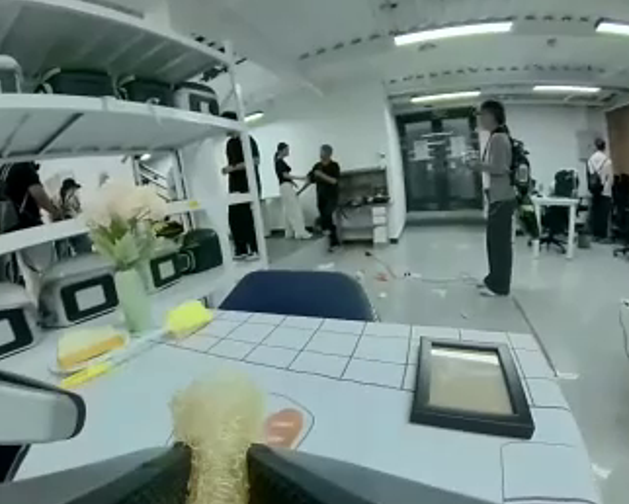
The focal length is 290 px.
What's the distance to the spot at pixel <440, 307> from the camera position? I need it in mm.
2514 mm
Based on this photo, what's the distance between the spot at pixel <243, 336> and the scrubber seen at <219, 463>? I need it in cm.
38.3 cm
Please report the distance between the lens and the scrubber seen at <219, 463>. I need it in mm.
83 mm
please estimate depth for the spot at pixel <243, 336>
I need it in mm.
452 mm
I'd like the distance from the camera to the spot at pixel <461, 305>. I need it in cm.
252.5 cm
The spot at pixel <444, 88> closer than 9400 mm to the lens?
Yes
